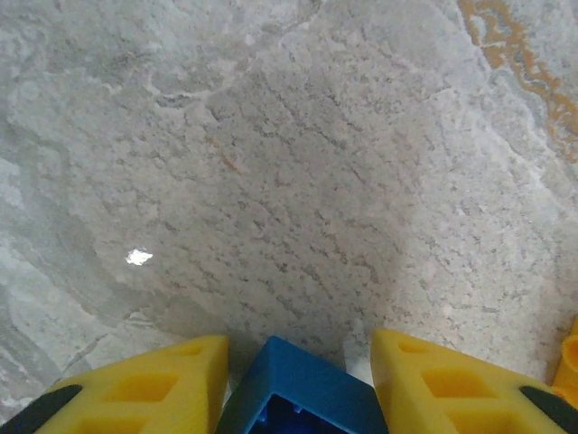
Question: How far is the surface at (343, 239) from me, looking through this camera? Answer in millimetres.
Answer: 87

Question: The surface at (290, 98) from the surface at (347, 303), distance? Answer in millimetres.
Answer: 53

Question: I need to know if the surface at (347, 303) is closer than 50 millimetres to the camera.
Answer: no

